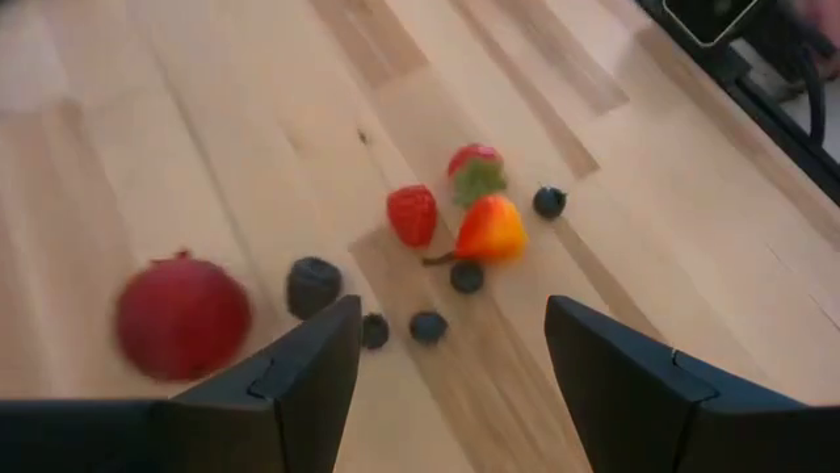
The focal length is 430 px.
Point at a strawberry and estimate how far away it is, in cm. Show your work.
Location: (410, 214)
Edges: (408, 185), (417, 248)
Apparent span = √((417 - 408)² + (248 - 185)²) = 64 px
Real span ≈ 2.8 cm
Distance from the camera = focal length · real span / apparent span = 430 · 2.8 / 64 = 18.8 cm
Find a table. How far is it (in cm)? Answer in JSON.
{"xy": [156, 157], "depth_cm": 20.9}
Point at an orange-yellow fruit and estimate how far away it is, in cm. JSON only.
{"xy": [490, 229], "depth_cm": 17.8}
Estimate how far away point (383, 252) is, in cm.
19.8
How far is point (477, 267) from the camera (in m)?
0.19
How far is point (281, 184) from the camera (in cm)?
20.7
